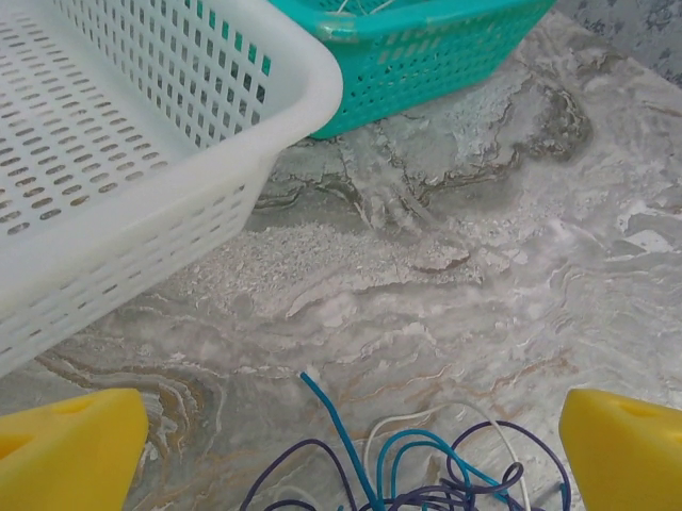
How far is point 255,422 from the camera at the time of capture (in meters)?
0.189

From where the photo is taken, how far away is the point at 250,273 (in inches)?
9.04

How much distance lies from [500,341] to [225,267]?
0.157 meters

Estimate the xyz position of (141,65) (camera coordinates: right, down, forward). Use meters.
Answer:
(-0.127, -0.118, 0.257)

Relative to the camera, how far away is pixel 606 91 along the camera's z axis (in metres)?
0.396

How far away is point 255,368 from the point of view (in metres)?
0.202

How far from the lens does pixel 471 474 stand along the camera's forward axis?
191 millimetres

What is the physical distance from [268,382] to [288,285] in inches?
2.11

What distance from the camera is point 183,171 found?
126 millimetres

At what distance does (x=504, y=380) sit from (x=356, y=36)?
18.5 centimetres

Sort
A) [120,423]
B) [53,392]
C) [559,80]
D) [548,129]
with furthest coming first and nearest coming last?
[559,80] → [548,129] → [53,392] → [120,423]

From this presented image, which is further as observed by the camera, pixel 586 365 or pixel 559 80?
pixel 559 80

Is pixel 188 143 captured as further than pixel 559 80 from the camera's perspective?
No

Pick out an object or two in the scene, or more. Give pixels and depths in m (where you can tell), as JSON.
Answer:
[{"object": "white basket", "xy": [139, 229], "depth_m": 0.115}, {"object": "cables", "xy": [341, 427]}]

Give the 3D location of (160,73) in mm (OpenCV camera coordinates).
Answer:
(-109, -107, 243)

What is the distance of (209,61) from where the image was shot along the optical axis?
211 millimetres

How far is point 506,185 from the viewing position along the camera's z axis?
0.301 meters

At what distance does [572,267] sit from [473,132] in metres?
0.129
